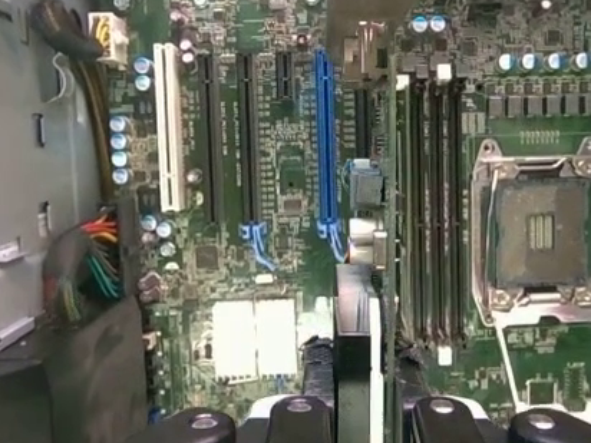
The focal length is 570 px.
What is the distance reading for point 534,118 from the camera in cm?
29.3

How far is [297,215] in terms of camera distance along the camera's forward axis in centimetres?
30.6

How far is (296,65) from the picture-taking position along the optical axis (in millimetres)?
295

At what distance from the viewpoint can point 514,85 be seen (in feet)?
0.957

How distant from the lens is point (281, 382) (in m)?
0.317

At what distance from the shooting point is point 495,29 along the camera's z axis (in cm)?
28.9

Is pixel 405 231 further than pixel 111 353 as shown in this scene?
Yes

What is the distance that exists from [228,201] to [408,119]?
105 millimetres

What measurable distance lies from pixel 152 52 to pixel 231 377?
179 mm

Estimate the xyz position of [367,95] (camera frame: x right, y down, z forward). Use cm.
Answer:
(3.8, -6.6, 28.9)

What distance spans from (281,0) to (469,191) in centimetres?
14.2

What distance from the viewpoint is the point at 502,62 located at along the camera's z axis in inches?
11.12

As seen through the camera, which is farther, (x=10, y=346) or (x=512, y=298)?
(x=512, y=298)

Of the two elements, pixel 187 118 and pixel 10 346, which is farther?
pixel 187 118

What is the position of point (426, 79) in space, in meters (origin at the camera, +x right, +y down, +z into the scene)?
(0.067, -0.072, 0.279)

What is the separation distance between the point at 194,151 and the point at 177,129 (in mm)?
15

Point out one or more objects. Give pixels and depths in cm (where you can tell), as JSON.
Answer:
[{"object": "processor socket", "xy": [540, 227], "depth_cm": 30.0}, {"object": "gpu", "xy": [353, 326]}, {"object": "motherboard", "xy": [260, 197], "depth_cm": 30.4}]

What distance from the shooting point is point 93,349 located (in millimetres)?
238
